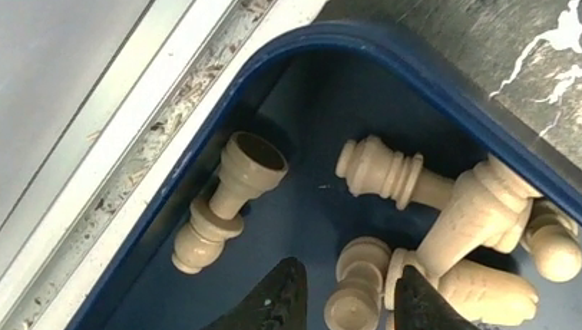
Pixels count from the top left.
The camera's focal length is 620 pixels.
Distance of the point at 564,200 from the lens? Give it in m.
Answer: approximately 0.104 m
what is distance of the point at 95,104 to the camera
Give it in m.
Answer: approximately 0.214 m
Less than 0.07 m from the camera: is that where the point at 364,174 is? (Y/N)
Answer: N
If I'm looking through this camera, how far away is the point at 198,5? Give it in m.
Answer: approximately 0.193 m
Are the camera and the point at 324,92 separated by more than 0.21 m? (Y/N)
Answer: N
